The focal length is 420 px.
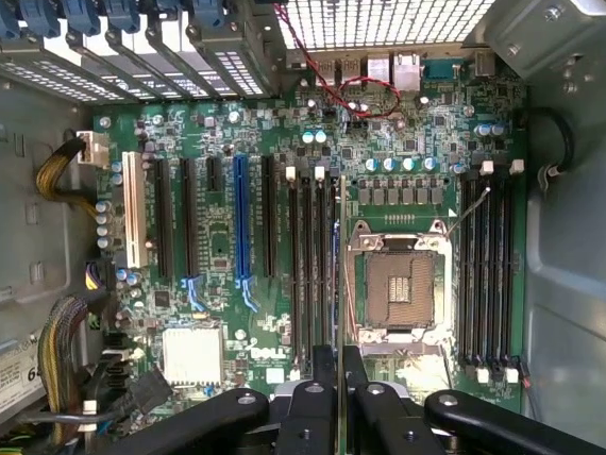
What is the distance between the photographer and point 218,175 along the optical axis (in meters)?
0.311

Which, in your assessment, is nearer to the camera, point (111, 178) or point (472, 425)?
point (472, 425)

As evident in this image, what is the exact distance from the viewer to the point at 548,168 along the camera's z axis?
274mm

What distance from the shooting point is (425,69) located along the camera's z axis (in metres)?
0.293

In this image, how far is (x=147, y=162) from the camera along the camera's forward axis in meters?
0.314

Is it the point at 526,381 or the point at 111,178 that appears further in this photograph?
the point at 111,178

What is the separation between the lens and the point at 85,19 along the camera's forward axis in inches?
7.73

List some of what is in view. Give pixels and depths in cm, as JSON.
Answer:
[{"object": "processor socket", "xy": [399, 288], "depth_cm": 31.0}]

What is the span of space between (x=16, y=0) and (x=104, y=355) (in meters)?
0.240

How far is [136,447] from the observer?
0.266 ft

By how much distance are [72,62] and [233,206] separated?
0.450 feet

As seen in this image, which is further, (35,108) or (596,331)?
(35,108)

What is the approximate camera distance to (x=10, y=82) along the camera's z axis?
0.821ft

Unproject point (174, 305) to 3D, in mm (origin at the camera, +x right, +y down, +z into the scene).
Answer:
(-100, 61, 325)

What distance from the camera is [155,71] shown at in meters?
0.250

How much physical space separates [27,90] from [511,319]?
36.5 centimetres

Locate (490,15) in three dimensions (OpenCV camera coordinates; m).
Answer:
(0.101, -0.114, 0.225)

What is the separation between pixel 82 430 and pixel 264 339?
137mm
